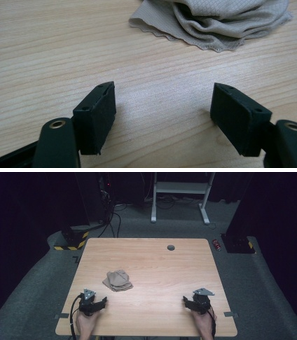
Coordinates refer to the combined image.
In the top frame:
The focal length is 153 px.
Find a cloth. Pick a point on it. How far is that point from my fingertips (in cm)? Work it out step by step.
Where the fingertips would meet: at (161, 94), depth ≈ 11.4 cm
Cloth: at (218, 21), depth ≈ 13.0 cm
Ahead = object depth - fingertip depth = 13.0 - 11.4 = 1.6 cm
Right of the fingertips ≈ 5.0 cm
Down from the fingertips ≈ -6.2 cm
Total distance = √(ahead² + right² + down²) = √(1.6² + 5.0² + (-6.2)²) = 8.1 cm
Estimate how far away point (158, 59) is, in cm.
12.8
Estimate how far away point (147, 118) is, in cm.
10.3
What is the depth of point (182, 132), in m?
0.098
